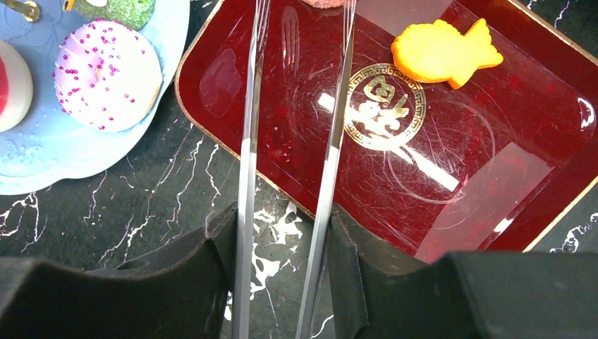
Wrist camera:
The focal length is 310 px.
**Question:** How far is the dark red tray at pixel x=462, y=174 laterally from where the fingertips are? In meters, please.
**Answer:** right by 0.114 m

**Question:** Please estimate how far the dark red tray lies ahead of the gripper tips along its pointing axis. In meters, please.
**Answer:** about 0.042 m

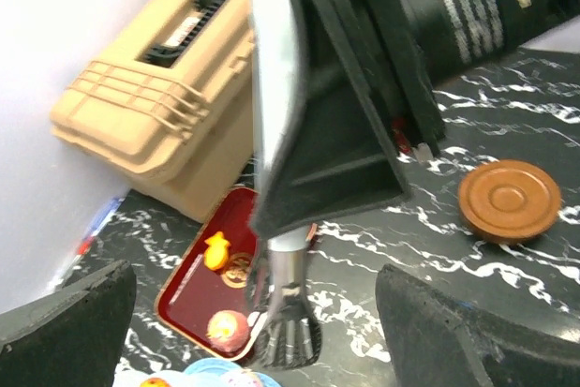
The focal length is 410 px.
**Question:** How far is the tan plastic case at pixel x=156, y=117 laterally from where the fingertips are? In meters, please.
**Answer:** left by 0.125 m

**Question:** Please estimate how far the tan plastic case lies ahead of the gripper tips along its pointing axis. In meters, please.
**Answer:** about 0.328 m

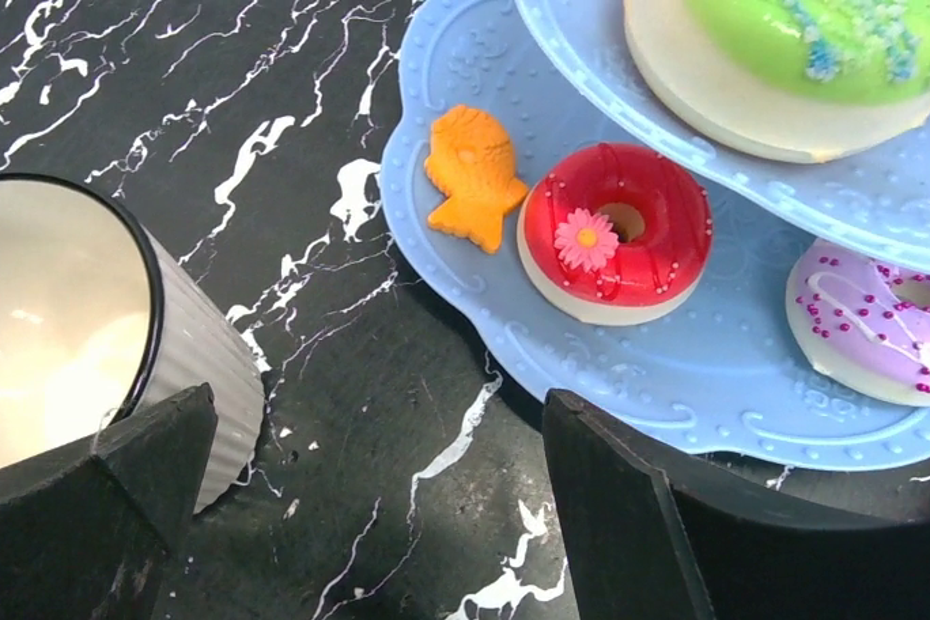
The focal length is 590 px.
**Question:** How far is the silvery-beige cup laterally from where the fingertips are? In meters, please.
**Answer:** left by 0.102 m

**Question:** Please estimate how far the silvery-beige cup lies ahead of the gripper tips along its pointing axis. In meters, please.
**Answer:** about 0.030 m

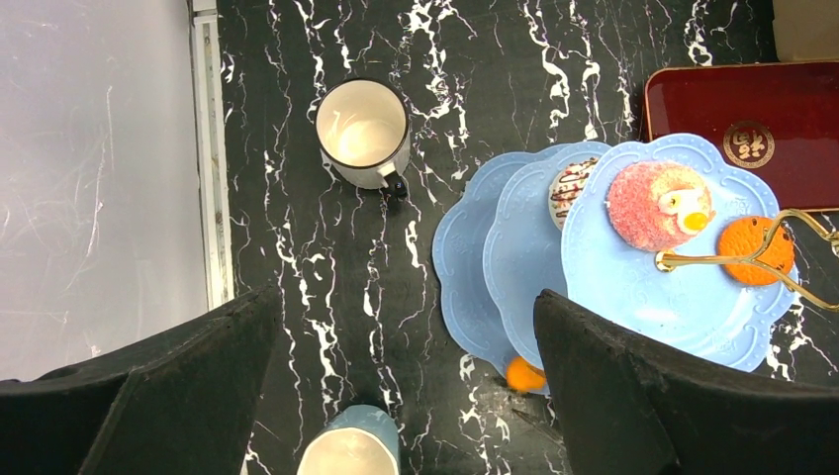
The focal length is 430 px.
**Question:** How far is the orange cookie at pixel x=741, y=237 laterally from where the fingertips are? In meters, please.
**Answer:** right by 0.208 m

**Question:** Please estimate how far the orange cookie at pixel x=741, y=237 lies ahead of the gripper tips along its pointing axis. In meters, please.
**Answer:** about 0.089 m

